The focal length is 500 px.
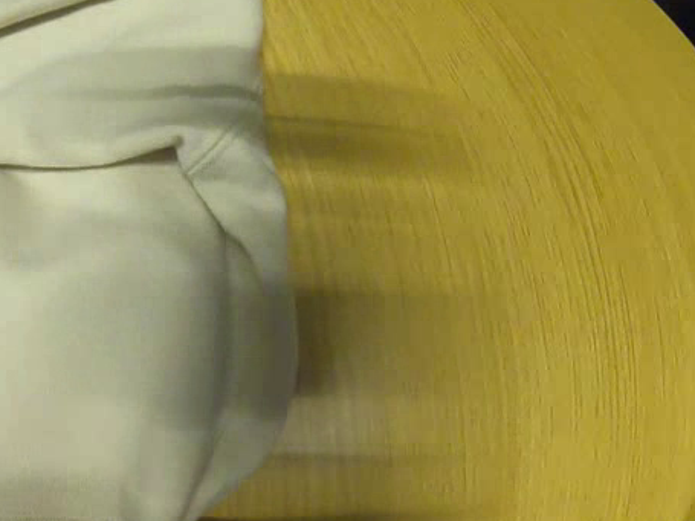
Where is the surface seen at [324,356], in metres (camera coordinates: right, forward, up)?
(-0.007, 0.158, -0.035)

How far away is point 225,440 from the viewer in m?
0.13

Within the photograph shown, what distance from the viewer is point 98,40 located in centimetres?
16.2

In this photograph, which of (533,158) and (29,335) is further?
(533,158)

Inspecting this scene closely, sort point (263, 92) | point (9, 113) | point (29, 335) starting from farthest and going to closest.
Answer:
point (263, 92) → point (9, 113) → point (29, 335)

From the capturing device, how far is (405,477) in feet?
0.51

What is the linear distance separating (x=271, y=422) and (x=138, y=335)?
0.166 ft

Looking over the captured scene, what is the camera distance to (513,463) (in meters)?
0.17

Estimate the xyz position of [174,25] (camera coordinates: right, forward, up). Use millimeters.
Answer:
(-59, 171, 111)

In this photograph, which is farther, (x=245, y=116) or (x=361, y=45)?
(x=361, y=45)

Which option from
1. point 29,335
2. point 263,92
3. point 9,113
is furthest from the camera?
point 263,92

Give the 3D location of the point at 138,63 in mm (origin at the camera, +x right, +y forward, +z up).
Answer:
(-70, 158, 86)

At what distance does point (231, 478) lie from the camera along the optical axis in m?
0.13

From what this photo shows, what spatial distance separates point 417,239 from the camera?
0.18 meters

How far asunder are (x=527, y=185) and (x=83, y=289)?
0.18m

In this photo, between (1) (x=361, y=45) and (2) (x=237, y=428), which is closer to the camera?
(2) (x=237, y=428)

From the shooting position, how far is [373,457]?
153 millimetres

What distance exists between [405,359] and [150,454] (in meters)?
0.09

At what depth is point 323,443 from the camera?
0.491 feet

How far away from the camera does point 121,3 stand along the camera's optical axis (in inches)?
6.84

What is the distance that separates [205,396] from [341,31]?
186 millimetres

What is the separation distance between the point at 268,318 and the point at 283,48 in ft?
0.44

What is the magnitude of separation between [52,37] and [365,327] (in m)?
0.18
